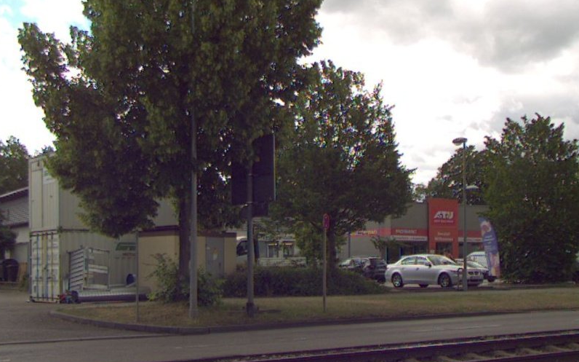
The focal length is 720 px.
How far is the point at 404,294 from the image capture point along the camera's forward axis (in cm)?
2411

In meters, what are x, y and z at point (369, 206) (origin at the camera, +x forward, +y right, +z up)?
(27.21, 2.93, -0.93)

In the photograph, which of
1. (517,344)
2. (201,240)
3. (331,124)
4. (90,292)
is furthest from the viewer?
(331,124)

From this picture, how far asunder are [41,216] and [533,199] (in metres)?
23.3

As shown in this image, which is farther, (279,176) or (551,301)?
(279,176)

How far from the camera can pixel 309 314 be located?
19.1 meters

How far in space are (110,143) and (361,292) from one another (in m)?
10.7

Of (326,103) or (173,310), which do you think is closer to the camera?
(173,310)

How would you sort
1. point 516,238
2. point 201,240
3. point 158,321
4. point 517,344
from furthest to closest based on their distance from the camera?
point 516,238, point 201,240, point 158,321, point 517,344

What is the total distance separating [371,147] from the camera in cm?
2829

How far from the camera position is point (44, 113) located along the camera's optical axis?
676 inches

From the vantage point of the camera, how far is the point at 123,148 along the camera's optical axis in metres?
18.0

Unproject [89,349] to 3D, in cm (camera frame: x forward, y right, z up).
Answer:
(1179, -343, -276)

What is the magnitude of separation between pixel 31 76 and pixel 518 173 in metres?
24.6

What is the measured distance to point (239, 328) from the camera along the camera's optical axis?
658 inches

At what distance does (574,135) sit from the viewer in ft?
116

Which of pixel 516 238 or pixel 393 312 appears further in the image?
pixel 516 238

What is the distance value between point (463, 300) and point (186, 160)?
10714 mm

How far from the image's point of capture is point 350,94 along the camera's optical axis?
30.4 metres

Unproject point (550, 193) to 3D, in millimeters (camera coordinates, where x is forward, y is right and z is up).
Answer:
(34413, 11883, -615)

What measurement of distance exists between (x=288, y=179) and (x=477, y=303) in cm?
1082

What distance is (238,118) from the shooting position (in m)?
18.6

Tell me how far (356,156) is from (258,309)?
9.88 meters
